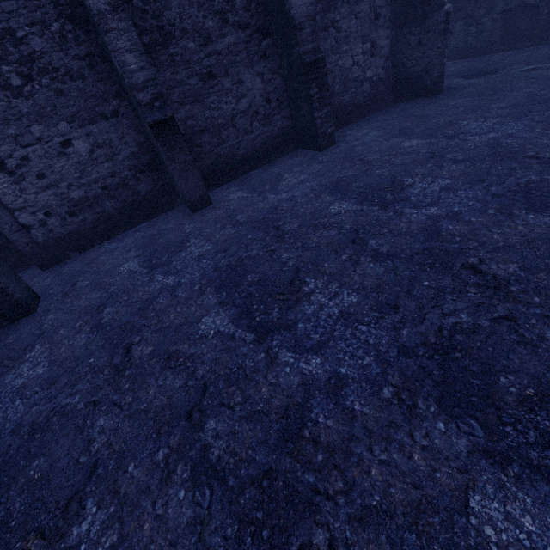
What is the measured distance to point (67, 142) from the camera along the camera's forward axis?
21.0 feet

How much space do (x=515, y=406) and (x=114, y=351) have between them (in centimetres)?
462

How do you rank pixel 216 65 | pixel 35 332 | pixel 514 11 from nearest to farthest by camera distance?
pixel 35 332 → pixel 216 65 → pixel 514 11

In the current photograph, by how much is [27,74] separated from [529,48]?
17131mm

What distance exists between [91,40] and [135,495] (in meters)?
8.25

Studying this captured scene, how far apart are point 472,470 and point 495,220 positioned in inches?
133

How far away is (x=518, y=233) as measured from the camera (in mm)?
3576

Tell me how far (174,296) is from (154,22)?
21.0ft

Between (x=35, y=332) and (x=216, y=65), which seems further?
(x=216, y=65)

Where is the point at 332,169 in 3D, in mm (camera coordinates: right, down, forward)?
(1472, -2711, 7082)

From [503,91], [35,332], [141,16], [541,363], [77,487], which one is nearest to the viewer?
[541,363]

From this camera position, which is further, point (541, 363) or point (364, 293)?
point (364, 293)

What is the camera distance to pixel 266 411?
8.87 feet

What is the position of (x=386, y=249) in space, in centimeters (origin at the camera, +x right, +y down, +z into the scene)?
(165, -37, 407)

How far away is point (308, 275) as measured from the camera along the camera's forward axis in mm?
4113

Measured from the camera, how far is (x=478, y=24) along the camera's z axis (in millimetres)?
12148

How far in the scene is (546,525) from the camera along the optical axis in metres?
1.67

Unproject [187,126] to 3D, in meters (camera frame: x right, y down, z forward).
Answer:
(-2.37, -4.03, 7.47)

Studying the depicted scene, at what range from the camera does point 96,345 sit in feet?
14.0

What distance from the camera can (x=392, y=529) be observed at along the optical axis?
1.84 meters

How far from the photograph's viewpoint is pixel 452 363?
2555mm

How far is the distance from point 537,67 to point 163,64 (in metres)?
11.5
